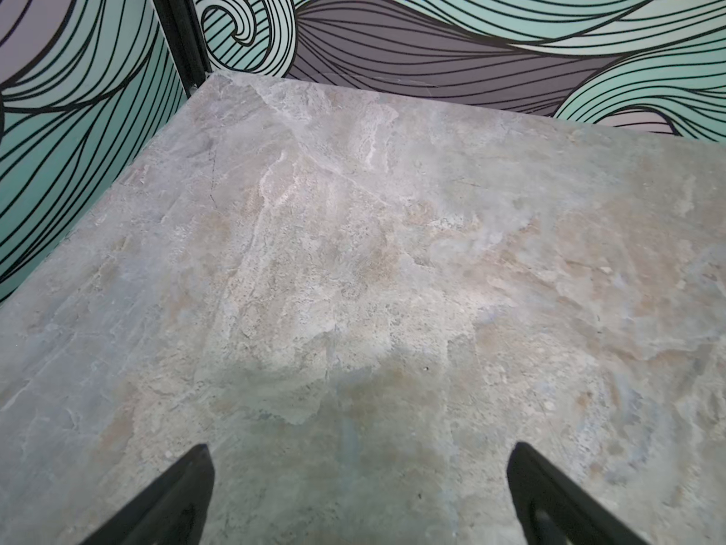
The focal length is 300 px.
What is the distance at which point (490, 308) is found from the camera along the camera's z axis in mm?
208

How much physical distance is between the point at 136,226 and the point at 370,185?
0.617 ft

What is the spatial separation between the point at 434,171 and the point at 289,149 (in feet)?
0.46

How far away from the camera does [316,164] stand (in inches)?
11.26

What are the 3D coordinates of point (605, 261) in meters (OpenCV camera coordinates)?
(0.190, -0.008, 0.239)

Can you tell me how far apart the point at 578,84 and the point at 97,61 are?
49.5 centimetres

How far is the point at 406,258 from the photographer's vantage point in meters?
0.23

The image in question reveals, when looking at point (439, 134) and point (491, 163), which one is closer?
point (491, 163)

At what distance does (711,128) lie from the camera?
1.241 ft

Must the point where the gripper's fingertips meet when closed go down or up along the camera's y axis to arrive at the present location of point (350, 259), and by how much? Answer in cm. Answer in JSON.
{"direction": "up", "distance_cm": 6.1}

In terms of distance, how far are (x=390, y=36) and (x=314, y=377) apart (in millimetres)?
358

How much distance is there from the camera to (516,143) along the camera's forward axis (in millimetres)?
327

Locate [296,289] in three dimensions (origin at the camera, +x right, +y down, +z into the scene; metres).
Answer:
(-0.045, 0.011, 0.207)

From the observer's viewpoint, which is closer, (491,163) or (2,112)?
(2,112)

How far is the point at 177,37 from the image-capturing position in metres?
0.35

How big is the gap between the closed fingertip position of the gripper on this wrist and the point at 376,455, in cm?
6.9

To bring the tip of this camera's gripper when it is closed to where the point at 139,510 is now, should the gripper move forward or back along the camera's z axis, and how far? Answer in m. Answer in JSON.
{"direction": "back", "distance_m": 0.029}

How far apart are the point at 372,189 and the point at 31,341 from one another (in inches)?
9.71

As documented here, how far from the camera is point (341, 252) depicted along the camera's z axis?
0.745 ft

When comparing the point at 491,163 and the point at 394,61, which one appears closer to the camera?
the point at 491,163

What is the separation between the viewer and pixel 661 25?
1.047ft

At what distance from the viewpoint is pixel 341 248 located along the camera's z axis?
9.06 inches

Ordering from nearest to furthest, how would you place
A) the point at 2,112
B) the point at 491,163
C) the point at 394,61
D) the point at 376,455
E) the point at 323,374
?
1. the point at 376,455
2. the point at 323,374
3. the point at 2,112
4. the point at 491,163
5. the point at 394,61

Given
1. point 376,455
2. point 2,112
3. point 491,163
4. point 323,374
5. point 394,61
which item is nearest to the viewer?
point 376,455

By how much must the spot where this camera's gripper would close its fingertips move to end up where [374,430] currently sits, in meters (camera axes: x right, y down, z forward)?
(0.006, 0.026, 0.065)

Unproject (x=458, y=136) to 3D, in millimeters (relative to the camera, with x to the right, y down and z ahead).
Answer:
(101, -136, 329)

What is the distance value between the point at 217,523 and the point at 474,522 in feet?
0.38
